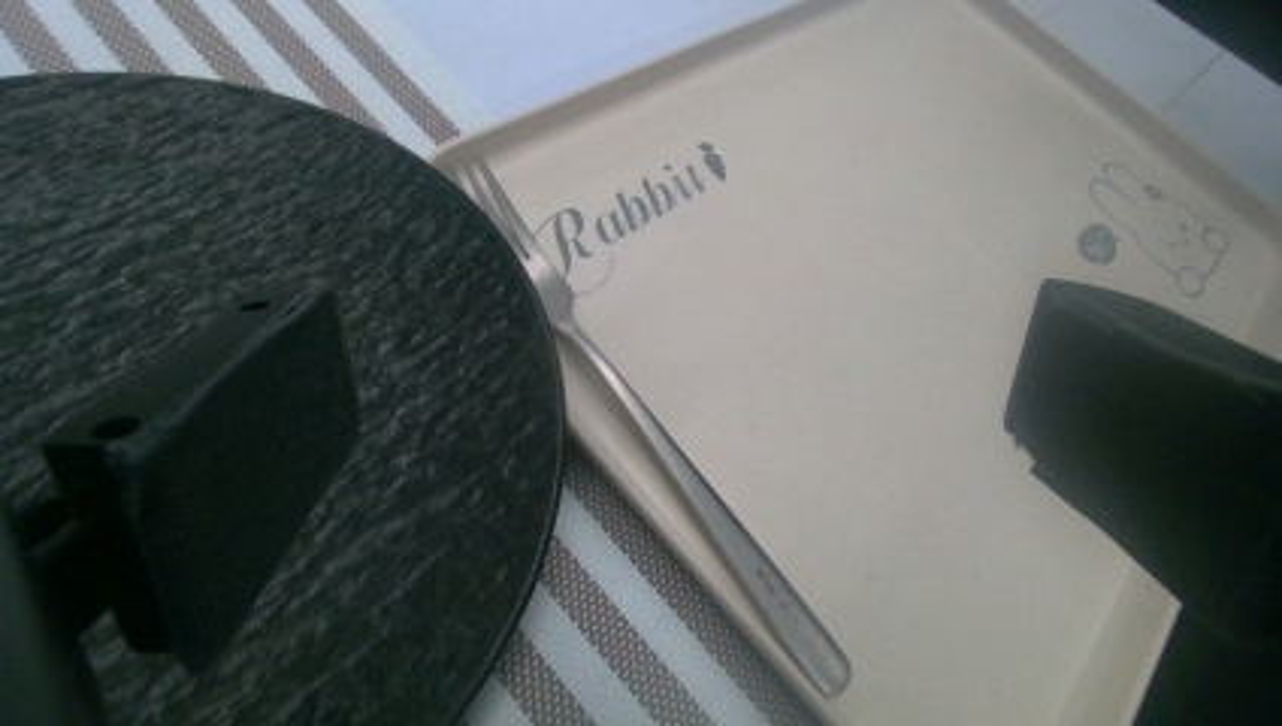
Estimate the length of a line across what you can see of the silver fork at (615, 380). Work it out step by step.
Physical size: about 19.9 cm
Edge pixels: (460, 168), (841, 688)
Apparent size = sqrt((841 - 460)^2 + (688 - 168)^2) = 645 px
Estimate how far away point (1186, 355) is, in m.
0.07
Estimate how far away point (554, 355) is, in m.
0.18
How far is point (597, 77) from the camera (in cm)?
26.2
